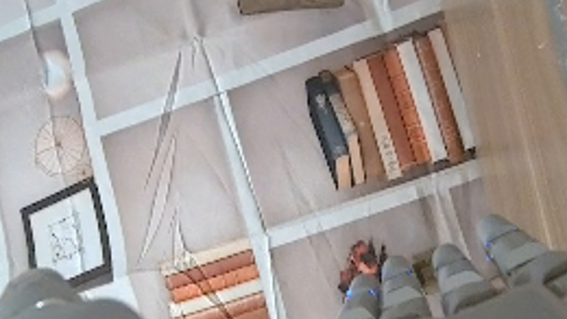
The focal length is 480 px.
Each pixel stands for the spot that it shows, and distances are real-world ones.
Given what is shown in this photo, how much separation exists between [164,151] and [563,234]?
0.417 m

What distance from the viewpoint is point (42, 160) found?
59.9 cm

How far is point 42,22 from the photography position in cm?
63.4

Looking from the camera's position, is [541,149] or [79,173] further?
[79,173]

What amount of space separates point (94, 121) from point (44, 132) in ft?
0.209

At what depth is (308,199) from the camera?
1.699ft

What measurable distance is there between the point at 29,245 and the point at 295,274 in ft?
1.018

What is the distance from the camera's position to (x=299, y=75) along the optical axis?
54.6 centimetres

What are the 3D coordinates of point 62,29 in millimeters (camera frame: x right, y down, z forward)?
(-261, -141, 626)

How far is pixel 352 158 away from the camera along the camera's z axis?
51.6 cm

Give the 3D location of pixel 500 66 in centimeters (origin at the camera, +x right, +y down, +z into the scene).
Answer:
(16.5, -6.4, 35.7)

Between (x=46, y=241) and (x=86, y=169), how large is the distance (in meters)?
0.086

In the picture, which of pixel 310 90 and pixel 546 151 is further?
pixel 310 90

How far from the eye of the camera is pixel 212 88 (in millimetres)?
566

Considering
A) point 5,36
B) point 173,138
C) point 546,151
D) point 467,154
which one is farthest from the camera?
point 5,36

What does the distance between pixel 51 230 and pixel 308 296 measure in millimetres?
305

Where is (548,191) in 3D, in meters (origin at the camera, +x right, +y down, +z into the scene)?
(0.175, 0.019, 0.302)

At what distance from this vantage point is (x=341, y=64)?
1.765 feet

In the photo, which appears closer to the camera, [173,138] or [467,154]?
[467,154]

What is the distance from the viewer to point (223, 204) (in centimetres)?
53.7

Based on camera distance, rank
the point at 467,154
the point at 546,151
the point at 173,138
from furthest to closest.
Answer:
the point at 173,138 > the point at 467,154 > the point at 546,151

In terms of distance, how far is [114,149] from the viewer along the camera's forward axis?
580mm

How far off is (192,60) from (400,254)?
1.011 feet
